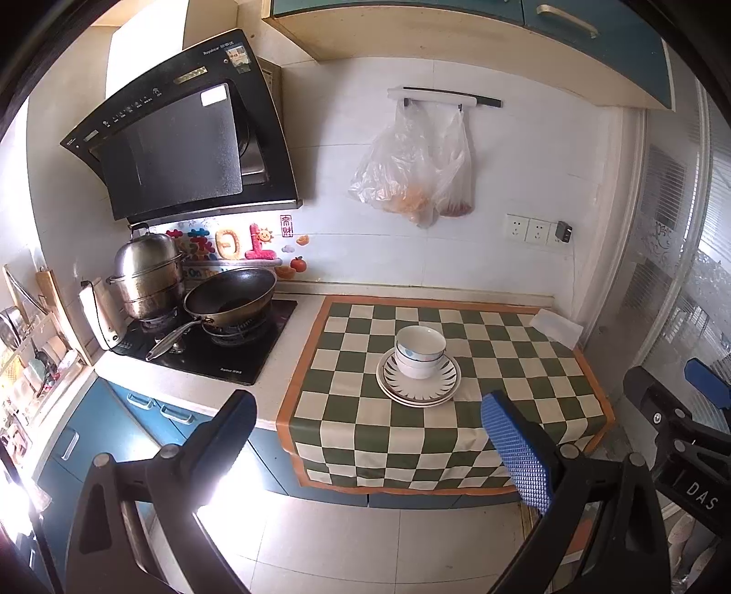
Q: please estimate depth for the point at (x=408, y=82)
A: Close to 0.598m.
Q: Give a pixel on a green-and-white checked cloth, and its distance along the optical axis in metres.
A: (x=526, y=366), 0.705m
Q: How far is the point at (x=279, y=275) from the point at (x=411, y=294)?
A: Roughly 0.496m in a straight line.
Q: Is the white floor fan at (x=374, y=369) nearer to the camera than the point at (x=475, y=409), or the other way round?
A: I can't tell, because I don't see any white floor fan.
